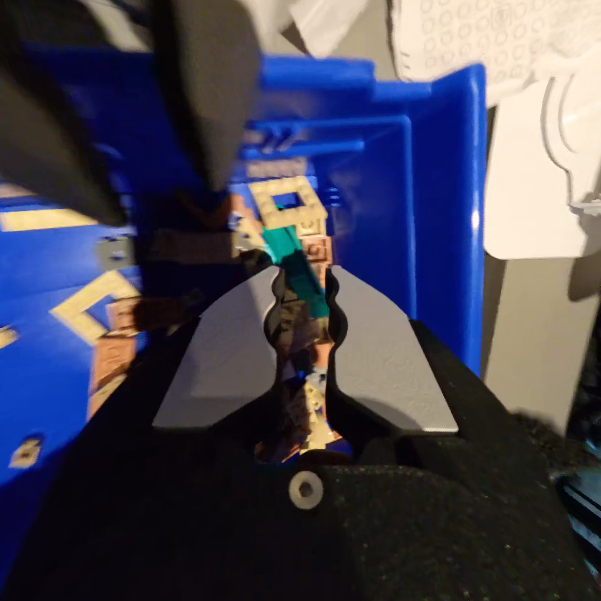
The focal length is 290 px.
Please give distance of the point at [507, 356] from the teal bar near [296, 267]. In cm, please.
23.0

Please give distance of the point at [531, 97] from the point at [116, 130]. In cm, please.
26.8

Please give distance of the point at [308, 198] from the point at [418, 86]. In cm, please.
8.3

Please give distance of the point at [548, 402] from the point at [287, 70]. In cm, please.
39.6

Tell me the distance between the camera and the point at [507, 356]. In cm, please.
26.8

